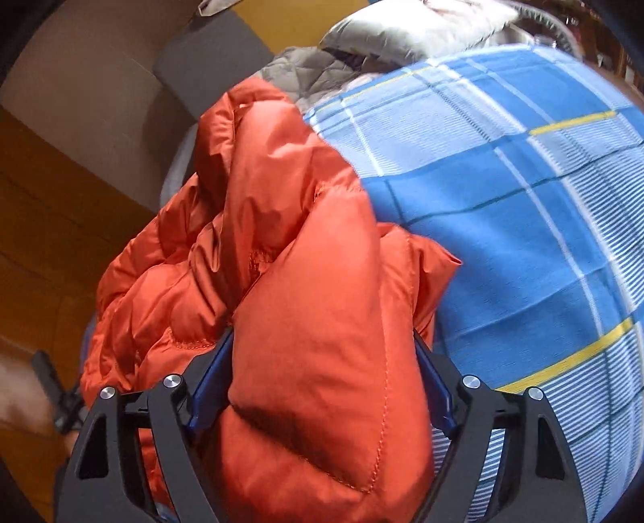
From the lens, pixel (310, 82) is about 50 centimeters away.
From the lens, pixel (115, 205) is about 114 centimeters away.
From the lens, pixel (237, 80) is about 61 centimeters away.
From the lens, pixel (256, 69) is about 59 centimeters away.
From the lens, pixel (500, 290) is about 10 centimeters away.
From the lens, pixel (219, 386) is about 8 centimeters away.
